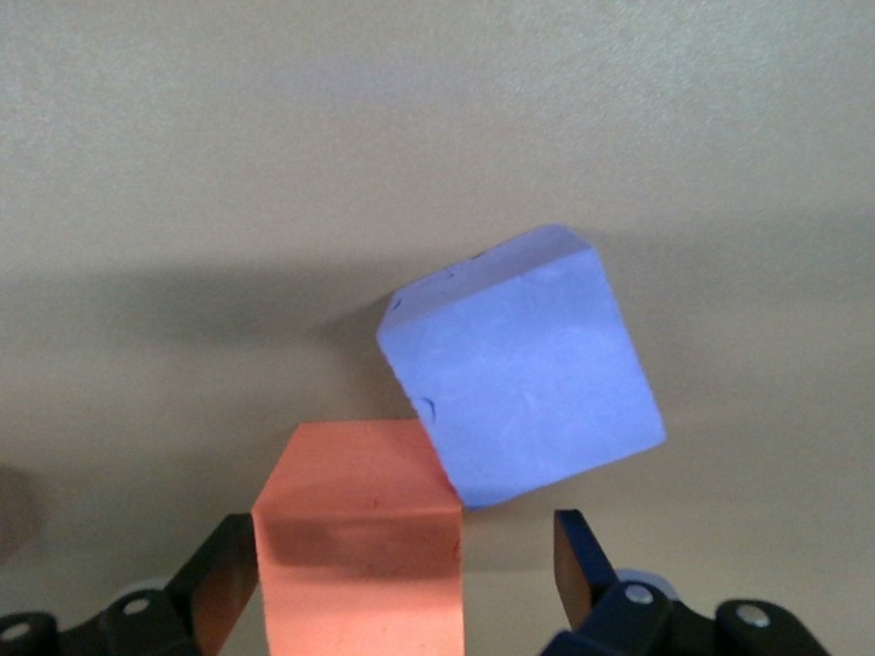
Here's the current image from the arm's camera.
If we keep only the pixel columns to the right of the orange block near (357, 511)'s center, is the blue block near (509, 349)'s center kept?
yes

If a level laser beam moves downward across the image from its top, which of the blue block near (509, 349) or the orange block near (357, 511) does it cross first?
the blue block

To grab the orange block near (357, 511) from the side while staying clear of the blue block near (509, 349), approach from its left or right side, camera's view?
left

